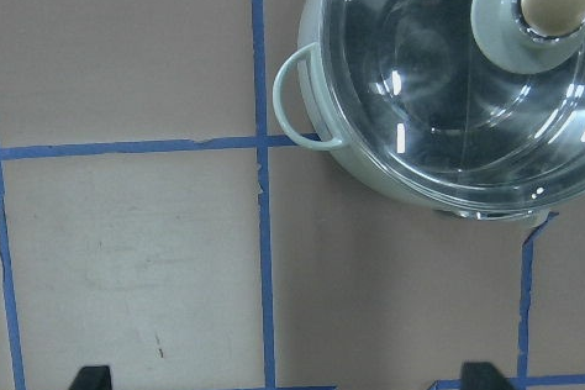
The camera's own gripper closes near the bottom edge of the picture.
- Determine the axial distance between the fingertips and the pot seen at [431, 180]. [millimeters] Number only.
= 238
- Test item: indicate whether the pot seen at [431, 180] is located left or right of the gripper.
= right
